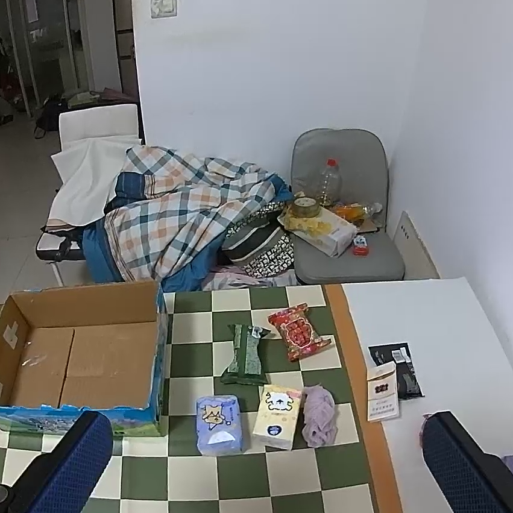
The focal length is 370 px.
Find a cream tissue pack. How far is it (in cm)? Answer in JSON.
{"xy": [280, 417], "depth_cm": 56.0}
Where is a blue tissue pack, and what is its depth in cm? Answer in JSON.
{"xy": [219, 424], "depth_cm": 55.7}
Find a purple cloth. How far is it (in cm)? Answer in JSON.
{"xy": [320, 415], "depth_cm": 56.3}
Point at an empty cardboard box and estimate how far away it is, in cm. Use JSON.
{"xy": [78, 363], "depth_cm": 64.2}
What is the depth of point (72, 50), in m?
2.926
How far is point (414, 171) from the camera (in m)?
1.182
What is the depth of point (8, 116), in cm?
352.9
